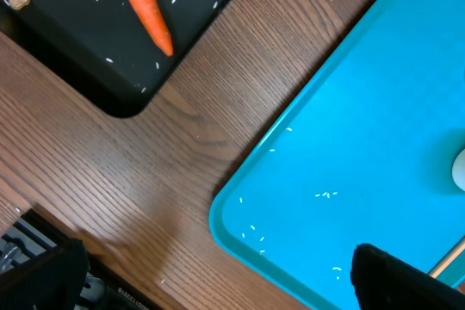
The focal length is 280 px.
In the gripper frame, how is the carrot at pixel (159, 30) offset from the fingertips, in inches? 2.1 in to the left; 2.5 in up; 7.7 in forward.
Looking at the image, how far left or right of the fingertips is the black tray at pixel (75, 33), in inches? 5.3 in to the left.
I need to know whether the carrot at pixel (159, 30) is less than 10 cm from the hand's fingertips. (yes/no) No.
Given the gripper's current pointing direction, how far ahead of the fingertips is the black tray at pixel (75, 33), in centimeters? 21.2 cm.
